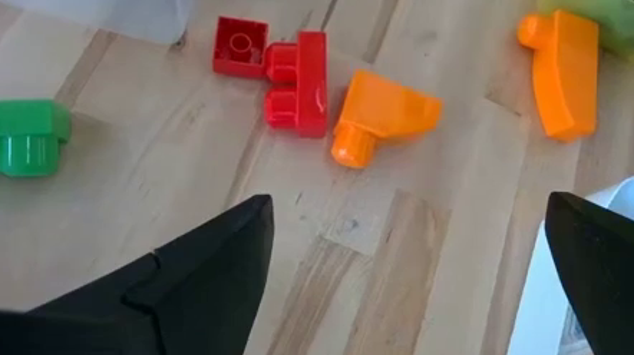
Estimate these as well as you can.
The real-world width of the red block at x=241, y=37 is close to 3 centimeters.
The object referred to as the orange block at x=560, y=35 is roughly 10 centimeters long.
